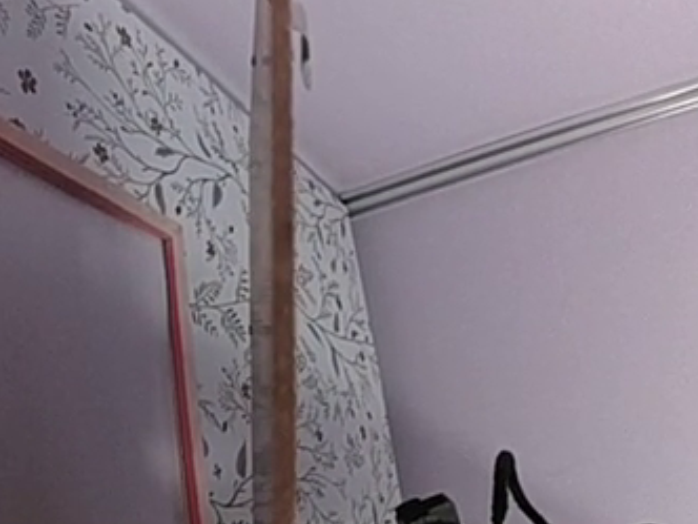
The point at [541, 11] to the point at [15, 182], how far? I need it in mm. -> Around 563 millimeters, point to point.
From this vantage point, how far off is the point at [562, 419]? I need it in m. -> I'd estimate 0.857 meters.
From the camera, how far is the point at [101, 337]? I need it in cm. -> 39.3 centimeters.
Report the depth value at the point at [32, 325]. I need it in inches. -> I'd say 13.4 inches.
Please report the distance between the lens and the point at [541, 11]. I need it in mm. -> Its depth is about 707 millimeters.
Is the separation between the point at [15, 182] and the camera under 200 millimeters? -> No.
